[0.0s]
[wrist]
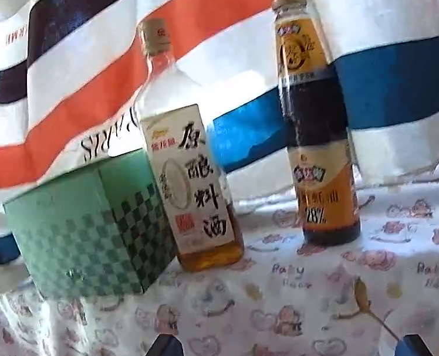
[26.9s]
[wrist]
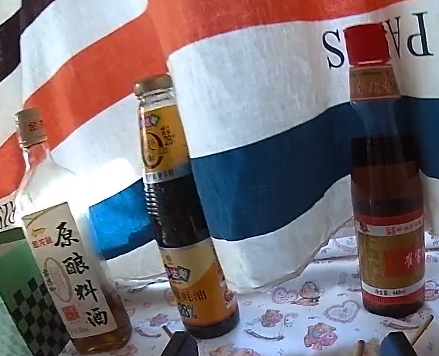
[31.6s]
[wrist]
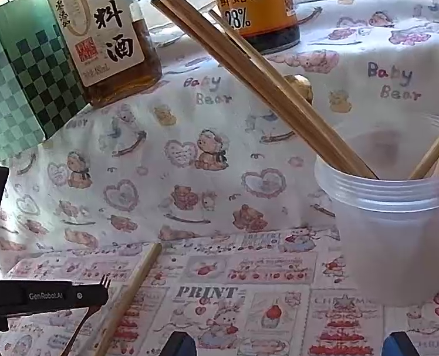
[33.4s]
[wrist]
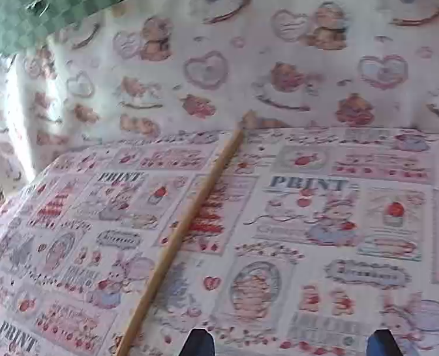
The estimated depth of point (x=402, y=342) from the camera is 13.6 centimetres.
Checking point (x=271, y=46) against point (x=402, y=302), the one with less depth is point (x=402, y=302).
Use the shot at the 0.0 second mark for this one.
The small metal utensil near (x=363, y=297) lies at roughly 29.0 centimetres from the camera.
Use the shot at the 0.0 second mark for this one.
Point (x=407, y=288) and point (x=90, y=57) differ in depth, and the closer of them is point (x=407, y=288).
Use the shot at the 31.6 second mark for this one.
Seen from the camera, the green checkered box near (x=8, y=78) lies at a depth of 26.4 centimetres.
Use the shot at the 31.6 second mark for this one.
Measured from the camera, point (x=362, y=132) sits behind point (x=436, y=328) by 6.1 centimetres.
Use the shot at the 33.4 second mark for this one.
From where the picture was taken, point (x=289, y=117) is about 28.8 centimetres away.
